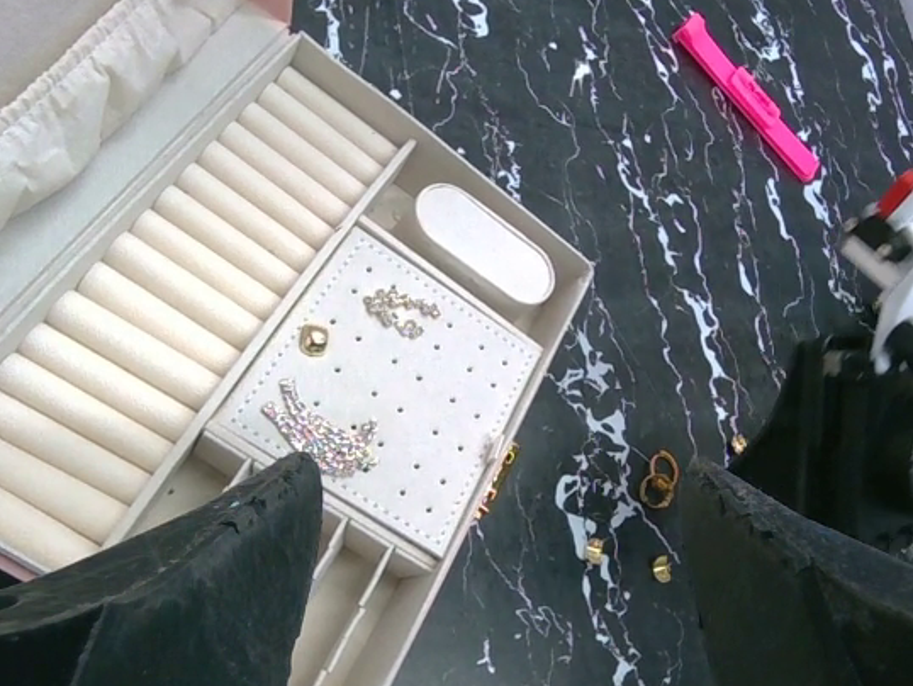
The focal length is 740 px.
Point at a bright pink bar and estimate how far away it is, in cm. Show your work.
Location: (747, 95)
Opposite edges: (682, 22), (815, 175)
Size in pixels = √((815 − 682)² + (175 − 22)²) = 203 px
Physical size ≈ 16.1 cm
Depth = focal length × physical size ÷ size in pixels = 740 × 16.1 ÷ 203 = 58.7 cm
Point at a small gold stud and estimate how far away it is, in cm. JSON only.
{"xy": [311, 338], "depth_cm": 27.8}
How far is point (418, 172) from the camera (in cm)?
32.9
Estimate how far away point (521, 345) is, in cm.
32.1
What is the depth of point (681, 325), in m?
0.483
